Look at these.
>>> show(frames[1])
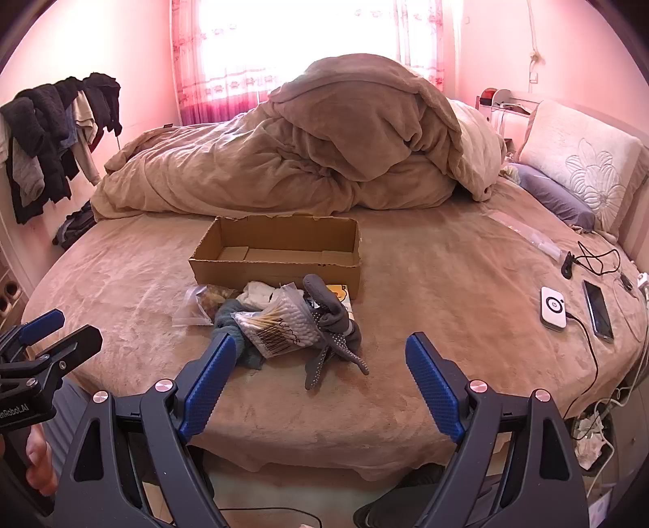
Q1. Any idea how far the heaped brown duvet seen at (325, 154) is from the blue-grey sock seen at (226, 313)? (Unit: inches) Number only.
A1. 15.5

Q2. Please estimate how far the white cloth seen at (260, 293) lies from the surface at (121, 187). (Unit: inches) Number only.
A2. 28.4

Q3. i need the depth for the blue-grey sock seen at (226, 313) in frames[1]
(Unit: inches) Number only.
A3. 11.8

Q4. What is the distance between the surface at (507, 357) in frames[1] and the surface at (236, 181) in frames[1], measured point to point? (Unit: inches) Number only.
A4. 24.2

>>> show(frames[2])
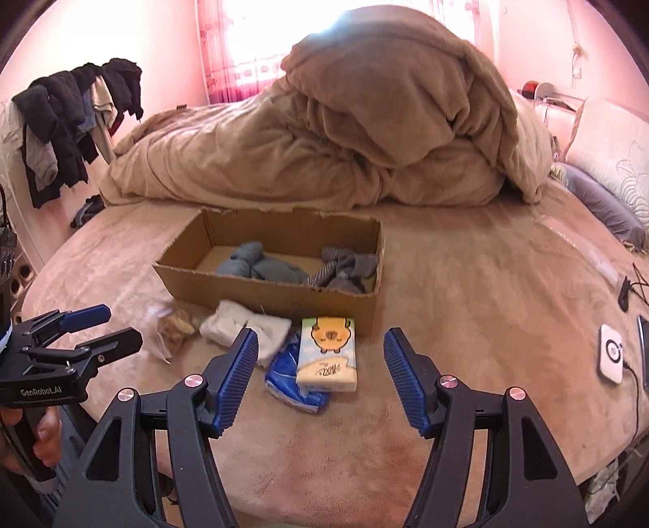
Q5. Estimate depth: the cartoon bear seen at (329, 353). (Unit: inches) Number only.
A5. 7.5

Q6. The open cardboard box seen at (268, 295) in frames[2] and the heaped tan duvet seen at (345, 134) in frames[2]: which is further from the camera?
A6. heaped tan duvet

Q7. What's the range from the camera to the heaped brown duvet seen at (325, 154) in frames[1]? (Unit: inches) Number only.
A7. 20.1

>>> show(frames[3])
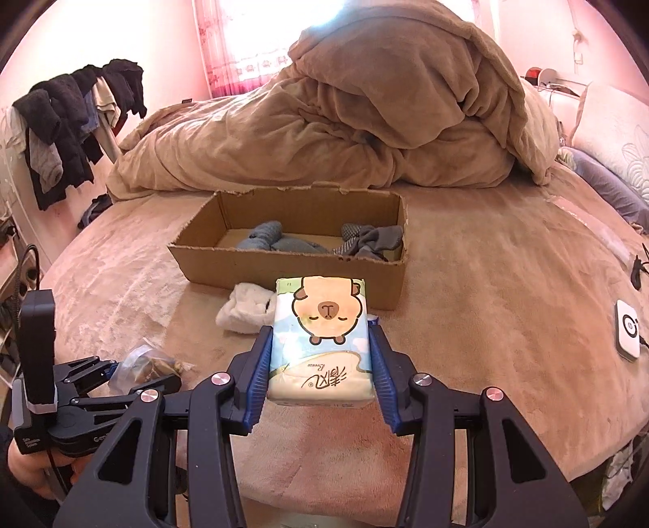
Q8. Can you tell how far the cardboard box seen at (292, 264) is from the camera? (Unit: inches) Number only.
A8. 8.6

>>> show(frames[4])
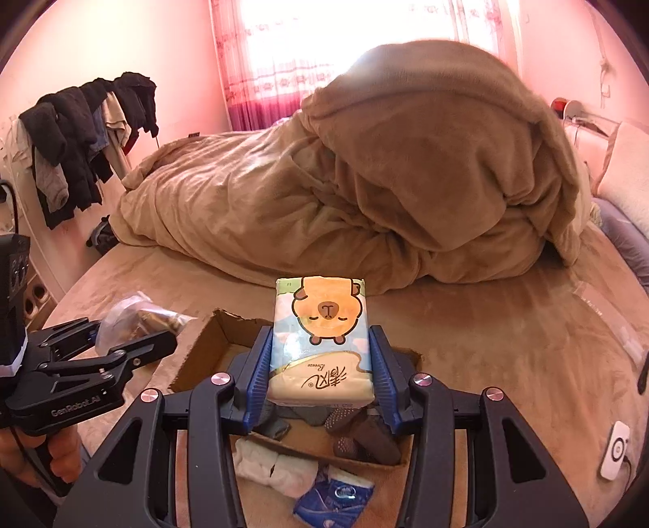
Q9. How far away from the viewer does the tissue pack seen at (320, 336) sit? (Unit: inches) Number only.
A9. 4.3

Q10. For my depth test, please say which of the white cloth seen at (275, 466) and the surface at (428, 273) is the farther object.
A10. surface at (428, 273)

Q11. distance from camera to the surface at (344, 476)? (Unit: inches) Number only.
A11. 7.2

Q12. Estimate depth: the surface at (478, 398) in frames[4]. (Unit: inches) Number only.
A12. 2.6

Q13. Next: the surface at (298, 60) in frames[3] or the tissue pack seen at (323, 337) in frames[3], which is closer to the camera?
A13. tissue pack seen at (323, 337) in frames[3]

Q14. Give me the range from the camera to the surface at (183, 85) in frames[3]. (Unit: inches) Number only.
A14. 74.0

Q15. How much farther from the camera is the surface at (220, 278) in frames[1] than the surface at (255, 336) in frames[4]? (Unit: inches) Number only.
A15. 2.1

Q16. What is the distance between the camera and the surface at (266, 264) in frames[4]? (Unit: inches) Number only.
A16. 16.6

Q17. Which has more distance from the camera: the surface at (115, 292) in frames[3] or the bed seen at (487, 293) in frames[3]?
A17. surface at (115, 292) in frames[3]

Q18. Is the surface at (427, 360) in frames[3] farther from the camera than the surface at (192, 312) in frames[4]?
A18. No

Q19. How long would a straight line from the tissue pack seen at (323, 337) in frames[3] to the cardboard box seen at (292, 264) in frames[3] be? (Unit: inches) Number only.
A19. 4.7

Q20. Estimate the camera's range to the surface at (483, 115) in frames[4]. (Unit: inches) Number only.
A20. 6.4

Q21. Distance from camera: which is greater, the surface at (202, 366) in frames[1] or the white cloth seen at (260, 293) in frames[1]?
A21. white cloth seen at (260, 293) in frames[1]

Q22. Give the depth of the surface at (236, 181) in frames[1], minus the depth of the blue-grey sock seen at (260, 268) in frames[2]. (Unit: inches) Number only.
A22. 9.2

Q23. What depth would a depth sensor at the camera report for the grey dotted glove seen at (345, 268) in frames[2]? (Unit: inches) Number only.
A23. 10.9

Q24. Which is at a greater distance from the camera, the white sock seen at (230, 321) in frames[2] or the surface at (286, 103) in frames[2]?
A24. surface at (286, 103) in frames[2]

